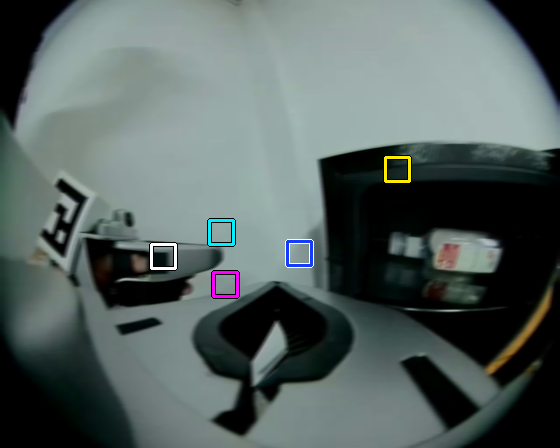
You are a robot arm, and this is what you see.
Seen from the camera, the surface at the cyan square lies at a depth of 39.1cm.
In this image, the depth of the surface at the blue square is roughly 54.3cm.
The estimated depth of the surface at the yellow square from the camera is 9.1cm.
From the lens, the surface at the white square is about 9.0cm away.
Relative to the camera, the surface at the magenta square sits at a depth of 39.2cm.
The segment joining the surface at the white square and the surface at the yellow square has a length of 22.0cm.
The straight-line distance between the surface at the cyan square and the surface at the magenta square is 17.7cm.
